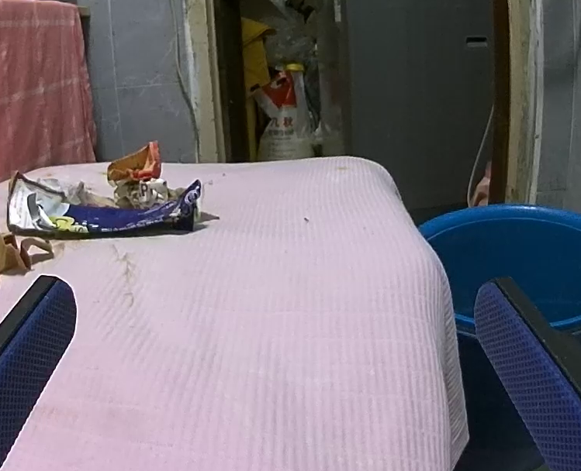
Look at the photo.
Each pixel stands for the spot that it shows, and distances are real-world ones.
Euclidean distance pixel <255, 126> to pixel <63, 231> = 1601 mm.
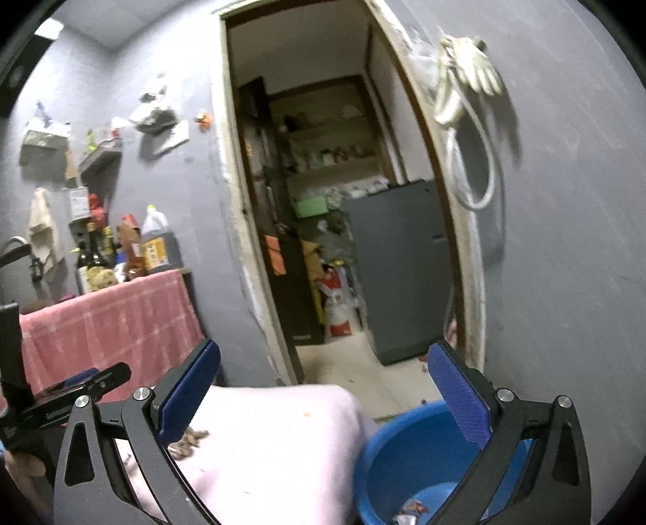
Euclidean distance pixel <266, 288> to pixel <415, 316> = 730 mm.
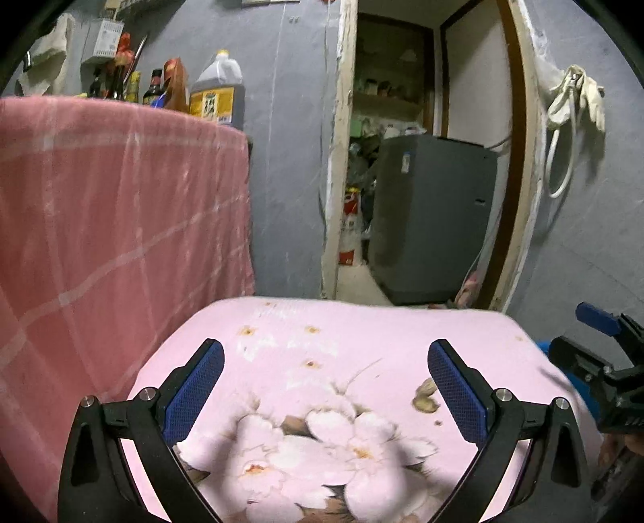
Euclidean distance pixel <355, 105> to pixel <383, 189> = 854 mm.
